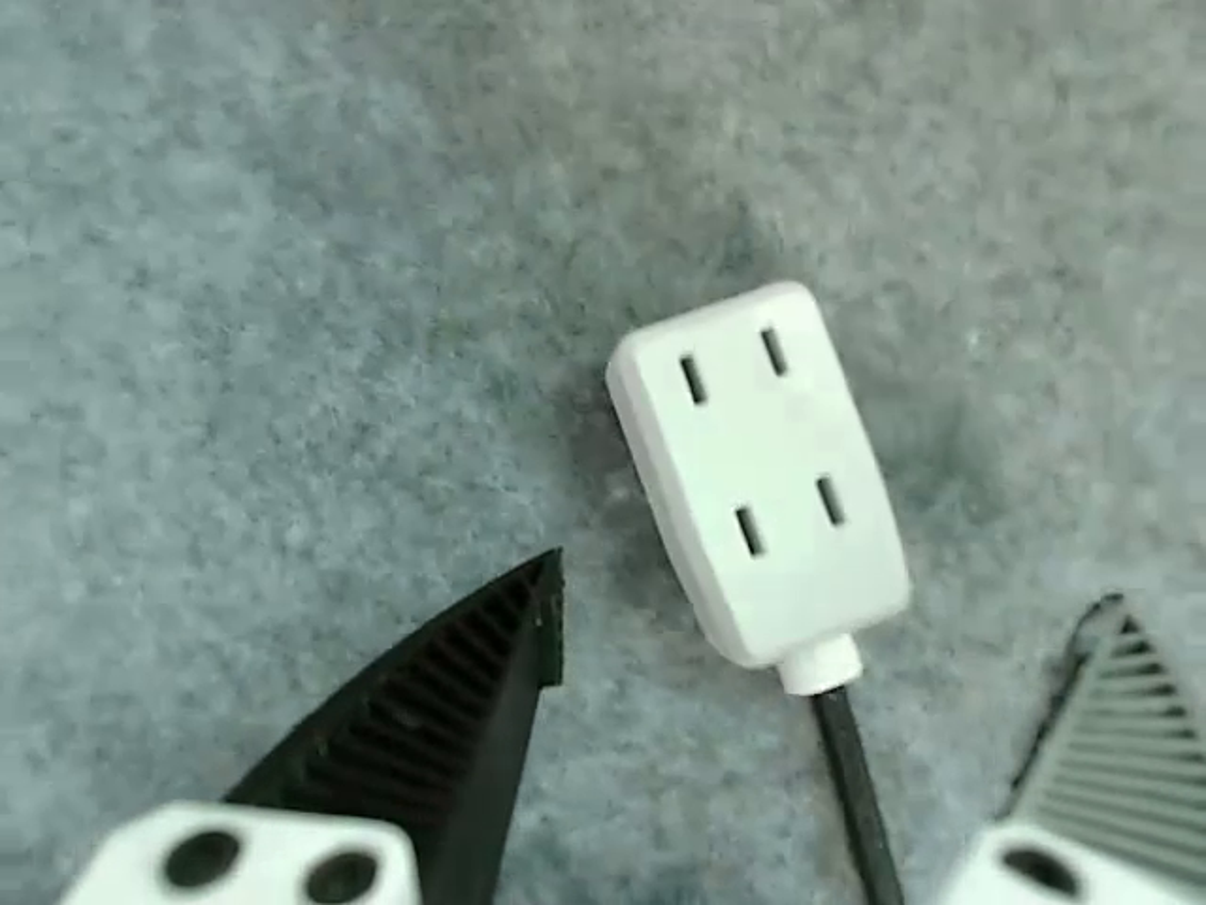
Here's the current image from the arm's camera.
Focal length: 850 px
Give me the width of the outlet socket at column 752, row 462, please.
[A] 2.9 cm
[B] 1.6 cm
A
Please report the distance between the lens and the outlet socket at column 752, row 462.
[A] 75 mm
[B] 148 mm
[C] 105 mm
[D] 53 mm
C
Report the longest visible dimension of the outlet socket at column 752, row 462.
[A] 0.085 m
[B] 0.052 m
B
